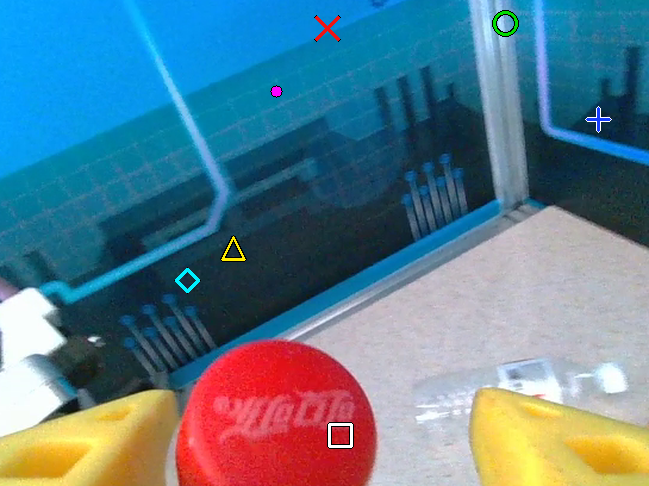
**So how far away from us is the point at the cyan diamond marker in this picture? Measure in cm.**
75.7

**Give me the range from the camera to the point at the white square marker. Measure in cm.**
8.0

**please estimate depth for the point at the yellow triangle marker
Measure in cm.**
76.4

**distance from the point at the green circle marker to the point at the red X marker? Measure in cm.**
29.3

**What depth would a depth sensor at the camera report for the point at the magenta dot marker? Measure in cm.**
68.3

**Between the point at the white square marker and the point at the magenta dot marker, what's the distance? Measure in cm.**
65.9

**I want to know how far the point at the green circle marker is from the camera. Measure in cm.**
73.4

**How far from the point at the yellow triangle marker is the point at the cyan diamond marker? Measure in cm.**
9.2

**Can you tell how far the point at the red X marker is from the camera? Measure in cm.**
67.1

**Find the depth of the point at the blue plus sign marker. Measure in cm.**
67.2

